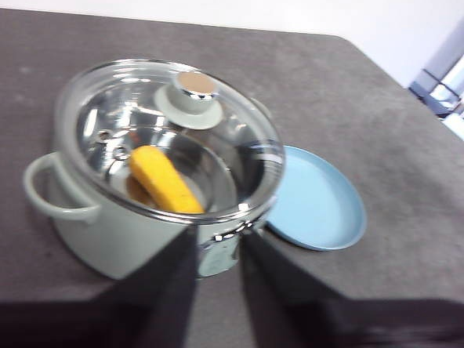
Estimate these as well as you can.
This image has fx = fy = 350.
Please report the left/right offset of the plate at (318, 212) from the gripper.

15.2 cm to the right

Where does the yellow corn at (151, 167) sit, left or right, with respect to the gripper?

left

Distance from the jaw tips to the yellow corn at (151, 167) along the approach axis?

25.4 cm

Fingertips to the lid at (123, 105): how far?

30.8 cm

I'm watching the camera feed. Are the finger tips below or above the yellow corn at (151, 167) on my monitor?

below

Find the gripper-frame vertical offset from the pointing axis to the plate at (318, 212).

19.4 cm down

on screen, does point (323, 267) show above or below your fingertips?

below

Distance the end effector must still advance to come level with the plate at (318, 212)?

36.7 cm

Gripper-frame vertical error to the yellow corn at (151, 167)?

7.4 cm down

